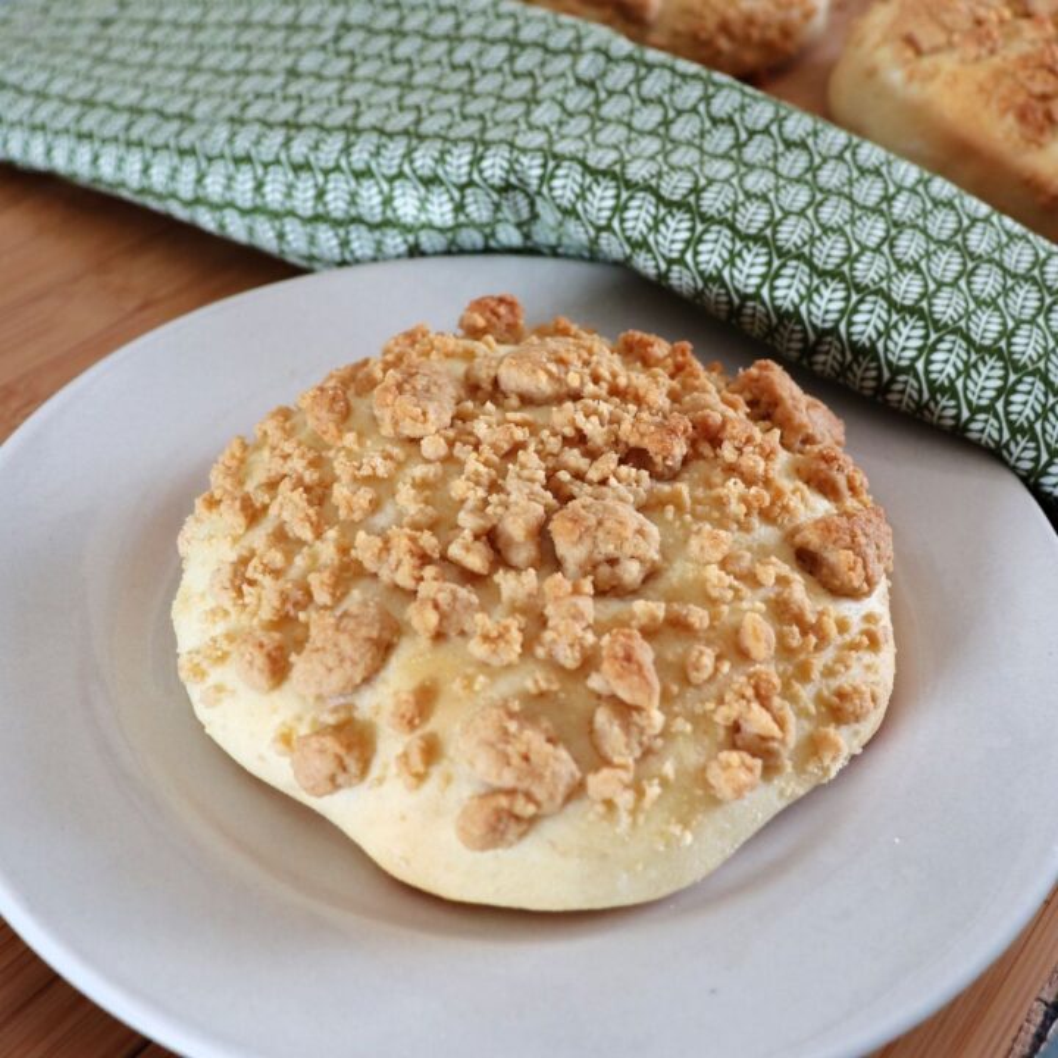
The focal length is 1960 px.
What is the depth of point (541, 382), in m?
0.362
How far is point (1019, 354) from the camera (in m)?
0.398
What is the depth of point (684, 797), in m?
0.318
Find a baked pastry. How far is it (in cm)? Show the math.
Pixel: (538, 609)
Opposite edges: (180, 597), (885, 614)
Size in pixels = √((885 - 180)² + (614 - 597)²) = 705 px
Real size ≈ 12.0 cm
Distance from the camera = focal length × real size / size in pixels = 1960 × 12.0 / 705 = 33.4 cm
